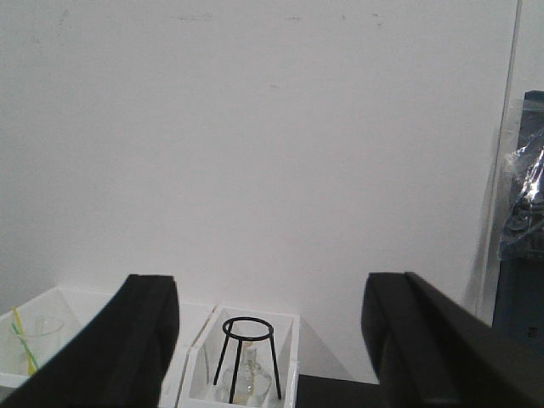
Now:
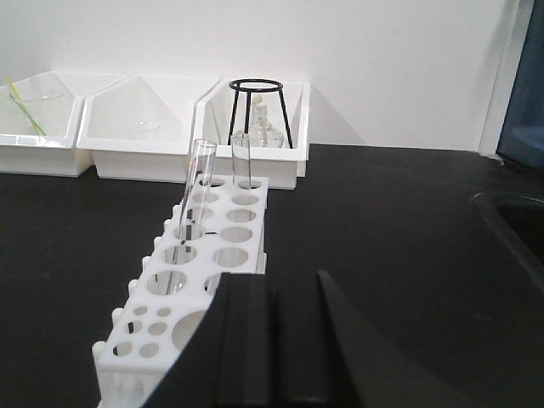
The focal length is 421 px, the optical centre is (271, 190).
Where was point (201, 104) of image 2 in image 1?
[193, 353]
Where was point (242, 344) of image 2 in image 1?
on the gripper
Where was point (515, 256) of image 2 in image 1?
out of view
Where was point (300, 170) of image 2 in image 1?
out of view
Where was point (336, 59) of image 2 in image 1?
[322, 295]
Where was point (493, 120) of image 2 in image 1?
hidden
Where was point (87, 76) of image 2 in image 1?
[89, 297]
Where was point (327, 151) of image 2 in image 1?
[314, 387]
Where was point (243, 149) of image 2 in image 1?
out of view
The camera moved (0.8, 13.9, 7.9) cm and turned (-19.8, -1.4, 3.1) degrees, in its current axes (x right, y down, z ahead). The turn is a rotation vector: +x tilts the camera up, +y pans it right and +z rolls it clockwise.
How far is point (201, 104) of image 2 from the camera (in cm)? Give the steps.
Match in image 1: (193, 353)
Lens distortion: small
Corrected for the turn = (193, 353) rotated by (19.8, 1.4, -3.1) degrees = (213, 203)
Disparity in y = 203 − 104 = 99 px
Pixels from centre = 203 − 190 = 13 px
Depth = (focal length × move down − pixels from centre × move ahead) / disparity = (421 × 13.9 − 13 × 7.9) / 99 = (5851.9 − 102.7) / 99 = 5749.2 / 99 = 58.1 cm
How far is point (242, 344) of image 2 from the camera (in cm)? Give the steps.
Match in image 1: it moves with the camera, so can't triangulate
Depth ≈ 8.2 cm
